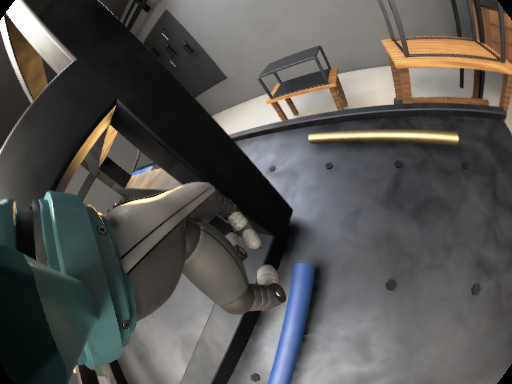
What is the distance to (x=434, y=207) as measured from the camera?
6.91 inches

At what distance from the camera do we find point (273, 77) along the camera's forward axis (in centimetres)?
261.6

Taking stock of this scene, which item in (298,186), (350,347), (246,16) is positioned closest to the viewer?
(350,347)

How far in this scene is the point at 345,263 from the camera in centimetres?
22.0

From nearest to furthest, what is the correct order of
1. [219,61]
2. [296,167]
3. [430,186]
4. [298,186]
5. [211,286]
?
1. [211,286]
2. [430,186]
3. [298,186]
4. [296,167]
5. [219,61]

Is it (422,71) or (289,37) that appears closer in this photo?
(422,71)

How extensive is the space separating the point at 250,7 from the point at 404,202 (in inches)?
113.41

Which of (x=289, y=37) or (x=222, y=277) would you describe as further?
(x=289, y=37)

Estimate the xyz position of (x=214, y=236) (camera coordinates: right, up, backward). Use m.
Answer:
(-0.020, -0.021, -0.085)

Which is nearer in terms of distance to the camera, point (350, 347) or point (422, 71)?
point (350, 347)

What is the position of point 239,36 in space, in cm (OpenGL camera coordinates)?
(-24.7, 233.2, -209.5)

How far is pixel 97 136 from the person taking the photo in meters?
0.12

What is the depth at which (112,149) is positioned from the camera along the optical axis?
8.970 ft

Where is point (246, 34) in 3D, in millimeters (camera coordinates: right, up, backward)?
(-139, 2312, -2038)

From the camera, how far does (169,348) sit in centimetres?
27.5

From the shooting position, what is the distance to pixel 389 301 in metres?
0.16

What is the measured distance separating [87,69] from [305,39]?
2763mm

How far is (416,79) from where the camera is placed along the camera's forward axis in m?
1.25

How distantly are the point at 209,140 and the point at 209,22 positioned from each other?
317.7 cm

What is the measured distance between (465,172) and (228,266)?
0.36 m

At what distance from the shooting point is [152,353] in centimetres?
28.4

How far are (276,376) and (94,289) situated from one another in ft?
0.81

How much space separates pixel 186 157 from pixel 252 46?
2983 mm
